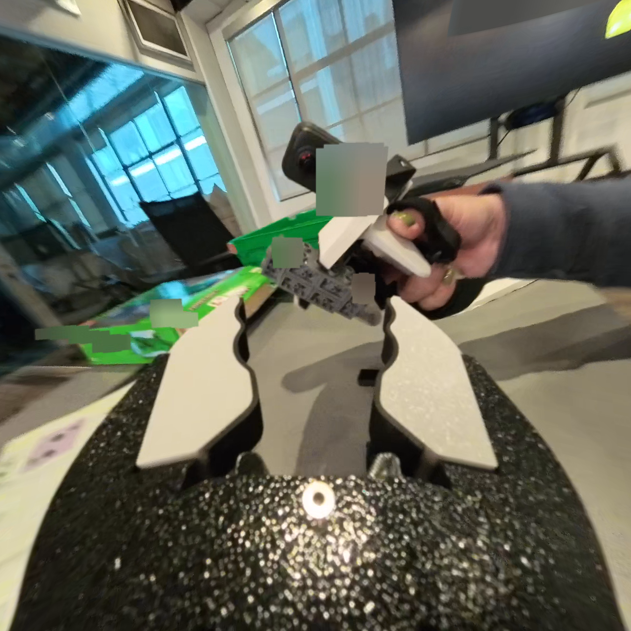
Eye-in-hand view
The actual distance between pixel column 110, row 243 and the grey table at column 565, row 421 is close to four hundred twenty-one centimetres.
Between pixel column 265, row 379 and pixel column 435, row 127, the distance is two hundred sixty-one centimetres.
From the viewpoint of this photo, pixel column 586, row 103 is two hundred fifty-seven centimetres away.
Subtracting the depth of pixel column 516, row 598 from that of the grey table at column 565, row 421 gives fourteen centimetres.
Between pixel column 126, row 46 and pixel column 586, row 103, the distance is four hundred fifty-two centimetres.
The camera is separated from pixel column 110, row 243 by three hundred twenty-seven centimetres.
